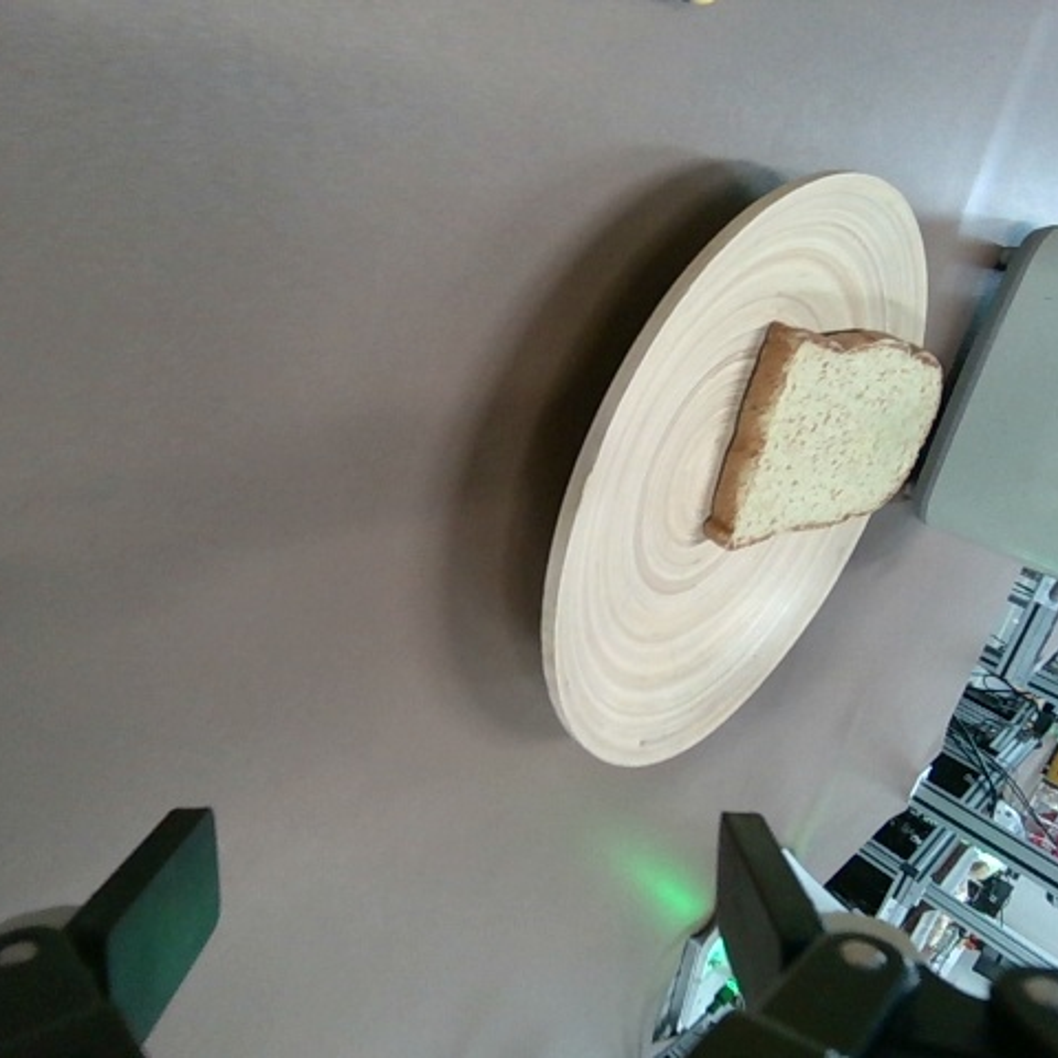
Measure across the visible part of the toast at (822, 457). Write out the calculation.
Physical size: about 11.0 cm
Edge pixels: (800, 530), (862, 328)
Size in pixels = sqrt((862 - 800)^2 + (530 - 328)^2) = 211 px
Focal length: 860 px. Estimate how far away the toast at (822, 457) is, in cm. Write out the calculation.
Distance from the camera = focal length * physical size / size in pixels = 860 * 11.0 / 211 = 44.8 cm
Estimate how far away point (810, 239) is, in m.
0.367
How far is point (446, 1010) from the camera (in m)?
0.502
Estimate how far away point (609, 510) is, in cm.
36.2
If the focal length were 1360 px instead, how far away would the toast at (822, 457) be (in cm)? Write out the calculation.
Distance from the camera = focal length * physical size / size in pixels = 1360 * 11.0 / 211 = 70.9 cm
